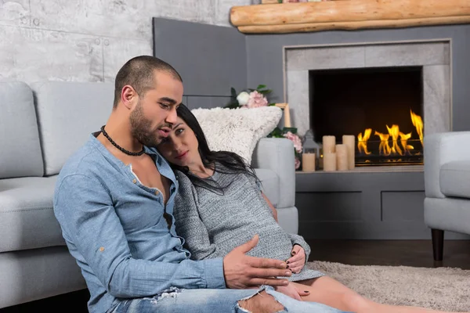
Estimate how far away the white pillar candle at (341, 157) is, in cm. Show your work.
Endpoints: (341, 144), (342, 170)
Actual size ≈ 17.0 cm
Apparent size = √((342 − 341)² + (170 − 144)²) = 26 px
Focal length ≈ 630 px
Distance = focal length × actual size / apparent size = 630 × 17.0 / 26 = 411.9 cm
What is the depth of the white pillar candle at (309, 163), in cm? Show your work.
Endpoints: (309, 152), (309, 172)
Actual size ≈ 12.5 cm
Apparent size = 172 − 152 = 20 px
Distance = focal length × actual size / apparent size = 630 × 12.5 / 20 = 393.8 cm
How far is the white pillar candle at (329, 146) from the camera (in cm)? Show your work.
Endpoints: (329, 135), (329, 152)
Actual size ≈ 11.2 cm
Apparent size = 152 − 135 = 17 px
Distance = focal length × actual size / apparent size = 630 × 11.2 / 17 = 415.1 cm
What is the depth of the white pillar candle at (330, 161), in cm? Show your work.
Endpoints: (329, 152), (329, 171)
Actual size ≈ 12.1 cm
Apparent size = 171 − 152 = 19 px
Distance = focal length × actual size / apparent size = 630 × 12.1 / 19 = 401.2 cm
